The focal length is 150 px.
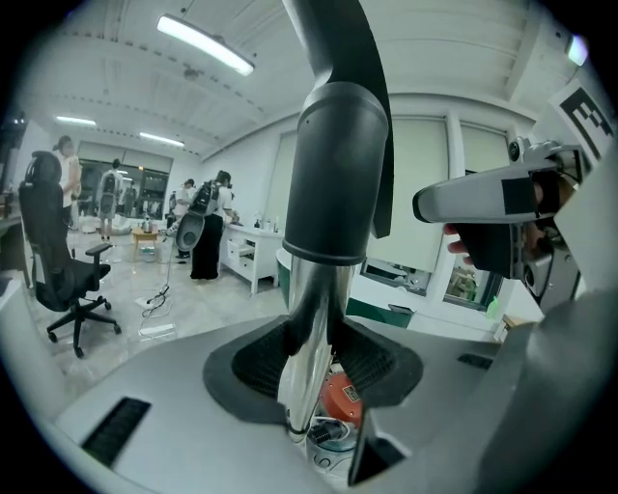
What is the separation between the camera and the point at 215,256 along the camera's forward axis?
1.803 m

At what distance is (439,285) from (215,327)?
201.8cm

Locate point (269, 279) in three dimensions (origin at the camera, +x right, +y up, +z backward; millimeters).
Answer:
(-640, -543, -2186)

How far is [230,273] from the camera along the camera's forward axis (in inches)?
83.01

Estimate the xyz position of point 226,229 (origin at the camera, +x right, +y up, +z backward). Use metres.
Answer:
(-1.301, 0.235, -2.057)

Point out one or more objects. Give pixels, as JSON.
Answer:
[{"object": "chrome wand", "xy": [307, 338]}]

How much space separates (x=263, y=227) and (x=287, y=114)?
1.913 meters

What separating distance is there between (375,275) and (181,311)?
2.264 metres

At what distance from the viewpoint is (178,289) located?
1.296 meters

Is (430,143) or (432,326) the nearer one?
(432,326)

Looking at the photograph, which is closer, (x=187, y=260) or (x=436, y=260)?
(x=436, y=260)

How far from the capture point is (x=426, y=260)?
1302 millimetres

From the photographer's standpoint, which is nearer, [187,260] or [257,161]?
[187,260]

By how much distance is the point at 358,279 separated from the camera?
132.5 cm

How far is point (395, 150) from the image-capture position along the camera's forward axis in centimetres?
142.4

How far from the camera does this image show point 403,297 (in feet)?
3.396

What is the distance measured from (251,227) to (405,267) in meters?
2.322

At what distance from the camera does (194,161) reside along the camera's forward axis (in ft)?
12.323
